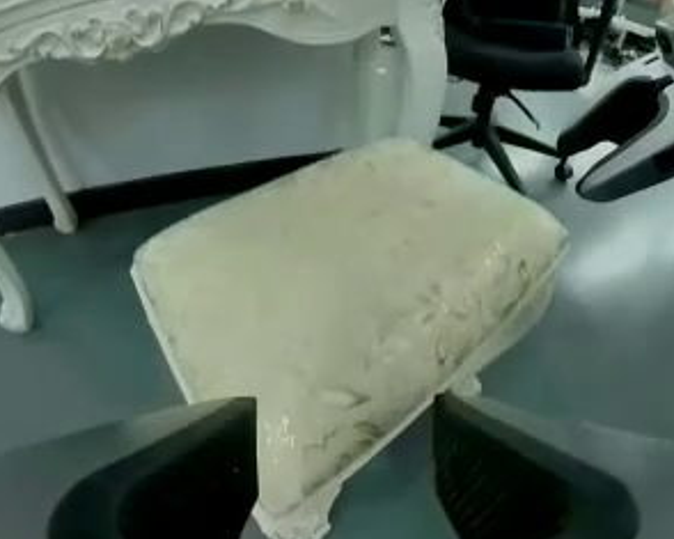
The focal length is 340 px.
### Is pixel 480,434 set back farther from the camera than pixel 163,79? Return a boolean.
False

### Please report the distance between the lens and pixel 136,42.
Approx. 386 millimetres

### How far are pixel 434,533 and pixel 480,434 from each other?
Approx. 580 millimetres

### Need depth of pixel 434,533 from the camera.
Approx. 487 millimetres

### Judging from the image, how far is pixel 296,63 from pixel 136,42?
Approx. 542 millimetres

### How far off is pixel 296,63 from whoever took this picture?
Approx. 838 millimetres

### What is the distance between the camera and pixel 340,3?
Approx. 396 millimetres

